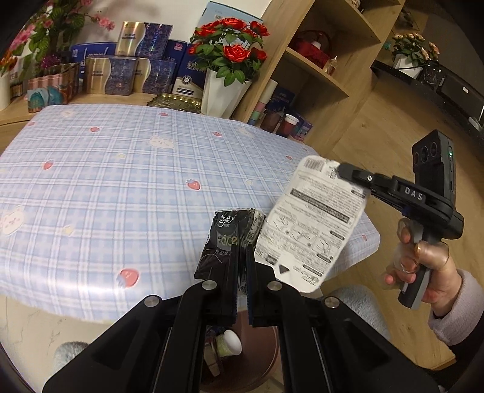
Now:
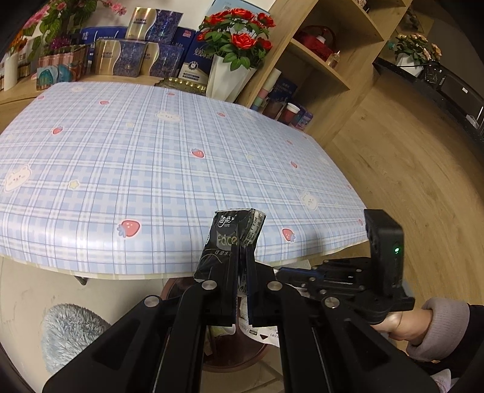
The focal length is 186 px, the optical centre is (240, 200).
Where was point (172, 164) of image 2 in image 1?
[167, 200]
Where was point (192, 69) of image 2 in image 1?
[186, 83]
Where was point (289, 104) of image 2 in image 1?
[287, 116]
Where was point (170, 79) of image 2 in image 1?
[164, 95]
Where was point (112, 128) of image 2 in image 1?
[102, 161]
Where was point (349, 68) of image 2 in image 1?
[347, 74]
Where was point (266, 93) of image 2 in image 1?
[264, 105]
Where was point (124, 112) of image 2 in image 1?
[115, 140]
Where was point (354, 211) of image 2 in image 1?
[359, 226]
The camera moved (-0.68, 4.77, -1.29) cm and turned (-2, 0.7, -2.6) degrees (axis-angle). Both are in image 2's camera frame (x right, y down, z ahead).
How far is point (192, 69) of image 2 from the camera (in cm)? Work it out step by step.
In image 1: (186, 83)
Lens distortion: too large to triangulate
Depth by eye ≈ 69.9 cm
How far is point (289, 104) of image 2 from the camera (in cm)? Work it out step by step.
In image 1: (287, 116)
Lens distortion: too large to triangulate
Depth by eye ≈ 77.0 cm
